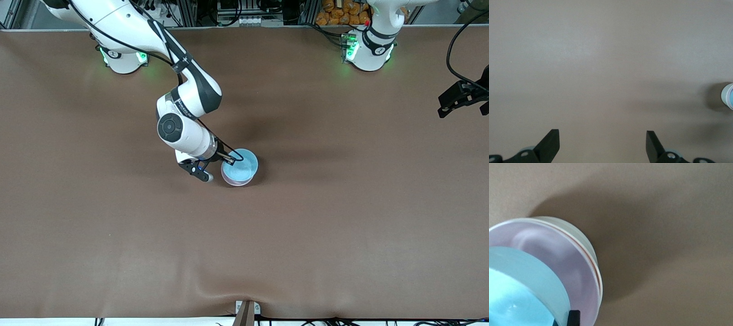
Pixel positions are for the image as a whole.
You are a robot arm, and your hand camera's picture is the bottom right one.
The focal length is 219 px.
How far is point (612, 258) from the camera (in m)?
0.220
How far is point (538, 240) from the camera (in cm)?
21.2
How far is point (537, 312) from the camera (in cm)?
18.4
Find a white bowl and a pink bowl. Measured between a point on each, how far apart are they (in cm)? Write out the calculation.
White bowl: at (588, 249), depth ≈ 19.8 cm
Pink bowl: at (554, 255), depth ≈ 21.4 cm
Offset across the image ≈ 3.4 cm
Depth offset = 21.4 - 19.8 = 1.6 cm
Straight-line distance = √(offset across the image² + depth offset²) = √(3.4² + 1.6²) = 3.8 cm
